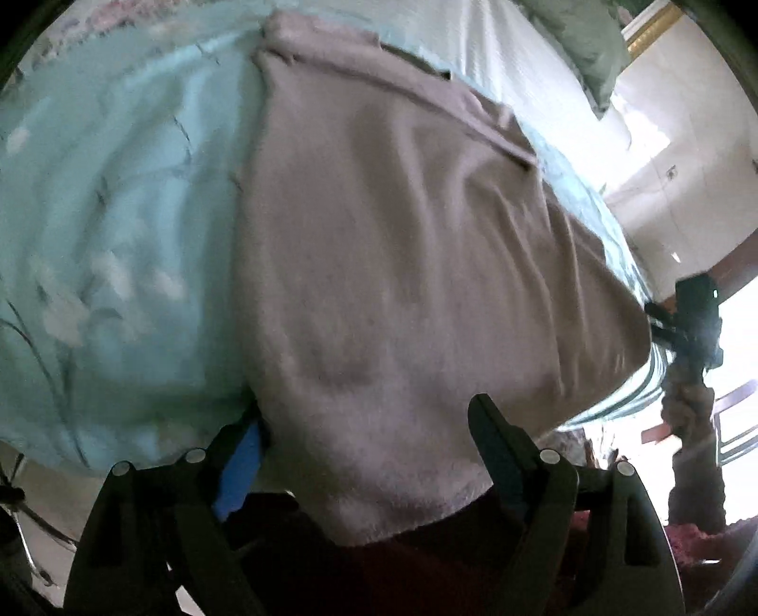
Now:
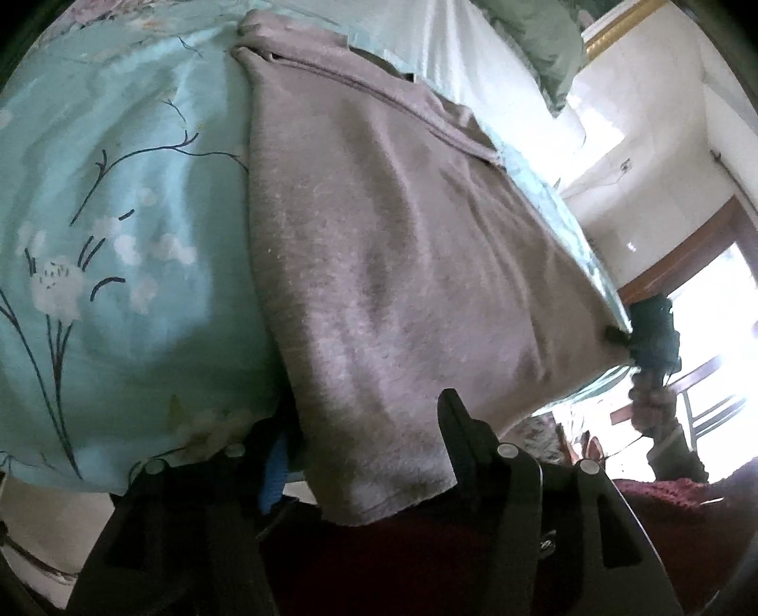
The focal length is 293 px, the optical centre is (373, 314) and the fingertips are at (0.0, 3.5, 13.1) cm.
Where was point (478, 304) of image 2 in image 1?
[495, 328]
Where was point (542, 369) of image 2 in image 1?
[563, 387]
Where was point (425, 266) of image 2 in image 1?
[434, 286]
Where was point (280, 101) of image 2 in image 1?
[292, 110]
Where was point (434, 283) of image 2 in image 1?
[443, 305]
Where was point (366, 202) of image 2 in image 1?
[370, 219]
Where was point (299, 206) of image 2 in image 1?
[292, 230]
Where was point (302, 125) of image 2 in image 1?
[312, 135]
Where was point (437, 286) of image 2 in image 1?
[446, 309]
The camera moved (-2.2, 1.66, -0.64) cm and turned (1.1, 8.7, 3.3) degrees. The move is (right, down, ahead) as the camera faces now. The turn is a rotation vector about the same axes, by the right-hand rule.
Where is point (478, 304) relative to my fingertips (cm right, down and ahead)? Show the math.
Match in image 1: (495, 328)
Lens distortion: small
With the camera's turn undone = (495, 328) rotated by (-1.1, -8.7, -3.3) degrees = (446, 327)
Shift in x = 446 − 478 = -32 px
Pixels from centre = 446 − 373 = 73 px
Depth = (focal length × move right − pixels from centre × move ahead) / shift = (293 × (-2.2) − 73 × (-0.64)) / (-32) = (-644.6 − (-46.72)) / (-32) = -597.88 / (-32) = 18.7 cm
Right of the camera ≈ 7.0 cm
Down from the camera ≈ -0.7 cm
Offset = (right, down, depth) − fingertips = (7.0, -0.7, 18.7) − (0.0, 3.5, 13.1) = (7.0, -4.2, 5.6) cm
Between the fingers? no
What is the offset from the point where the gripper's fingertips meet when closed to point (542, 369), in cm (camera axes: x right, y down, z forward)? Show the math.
Match in image 1: (563, 387)
Lens distortion: too large to triangulate
Depth by eye ≈ 19.8 cm
Right of the camera ≈ 13.2 cm
Down from the camera ≈ 4.3 cm
Offset = (right, down, depth) − fingertips = (13.2, 4.3, 19.8) − (0.0, 3.5, 13.1) = (13.2, 0.8, 6.7) cm
Between the fingers? no
